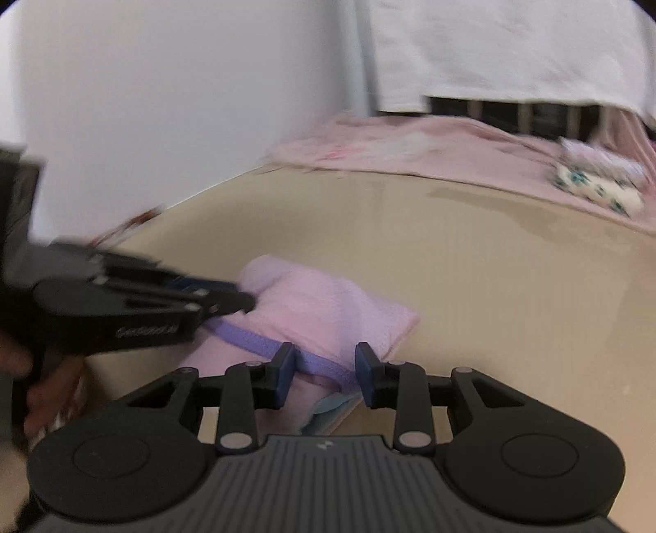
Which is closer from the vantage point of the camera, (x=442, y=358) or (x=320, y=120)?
(x=442, y=358)

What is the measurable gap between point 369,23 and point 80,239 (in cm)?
76.8

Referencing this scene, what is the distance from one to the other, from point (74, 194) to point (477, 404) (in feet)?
1.69

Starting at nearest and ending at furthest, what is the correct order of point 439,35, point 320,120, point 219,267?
1. point 219,267
2. point 439,35
3. point 320,120

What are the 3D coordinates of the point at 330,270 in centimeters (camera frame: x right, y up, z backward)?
(0.2, 0.7, -27.6)

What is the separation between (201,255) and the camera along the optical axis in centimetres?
33.0

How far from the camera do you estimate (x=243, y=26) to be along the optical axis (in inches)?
18.27

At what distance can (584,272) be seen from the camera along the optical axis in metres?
0.23

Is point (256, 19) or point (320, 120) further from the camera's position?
point (320, 120)

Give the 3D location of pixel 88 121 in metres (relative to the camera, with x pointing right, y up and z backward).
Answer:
(-0.357, 0.233, -0.304)

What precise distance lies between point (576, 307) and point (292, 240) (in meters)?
0.29

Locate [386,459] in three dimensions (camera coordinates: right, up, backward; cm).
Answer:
(1.1, -3.4, -5.0)

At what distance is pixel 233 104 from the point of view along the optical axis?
526 mm

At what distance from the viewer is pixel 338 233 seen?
336 mm

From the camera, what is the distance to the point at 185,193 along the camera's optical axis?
19.77 inches

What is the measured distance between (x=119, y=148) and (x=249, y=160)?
0.968 feet

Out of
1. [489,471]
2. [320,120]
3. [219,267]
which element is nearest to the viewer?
[489,471]

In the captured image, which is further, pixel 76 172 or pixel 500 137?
pixel 500 137

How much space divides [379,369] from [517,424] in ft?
0.18

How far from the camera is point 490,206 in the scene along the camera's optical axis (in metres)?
0.37

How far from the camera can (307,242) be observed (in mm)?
326

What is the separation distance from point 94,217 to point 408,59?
0.72 meters

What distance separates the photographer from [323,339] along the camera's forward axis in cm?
16.0
